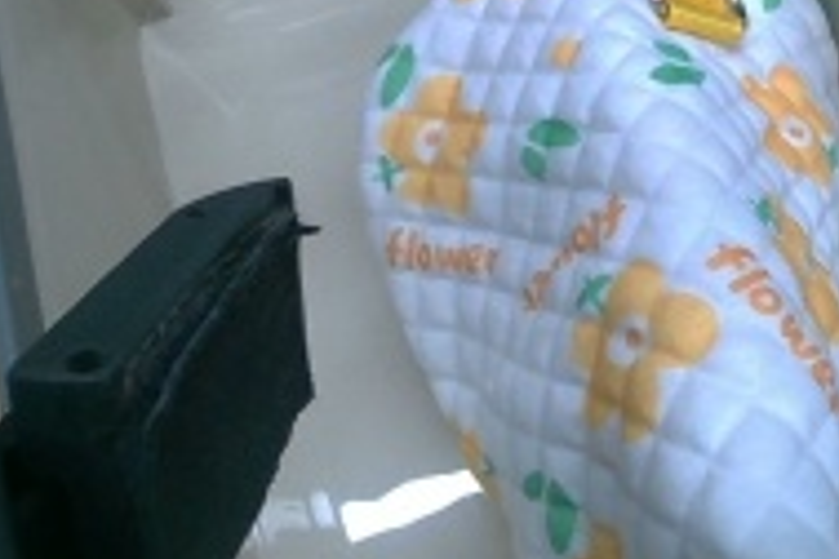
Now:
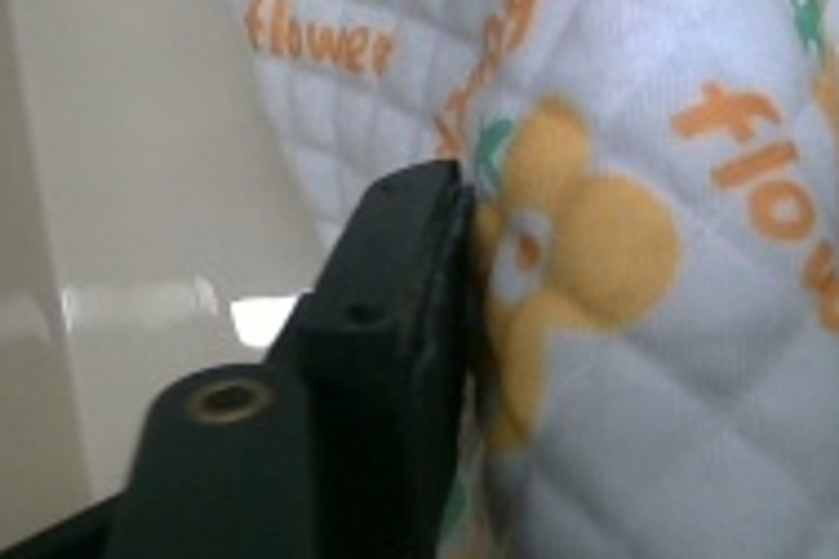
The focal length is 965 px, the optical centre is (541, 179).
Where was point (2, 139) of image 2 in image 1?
hidden
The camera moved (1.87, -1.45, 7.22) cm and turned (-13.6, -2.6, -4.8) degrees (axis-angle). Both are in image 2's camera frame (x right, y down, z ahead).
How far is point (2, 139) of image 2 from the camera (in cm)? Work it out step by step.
Match in image 1: hidden, so can't triangulate
Depth by eye ≈ 17.0 cm
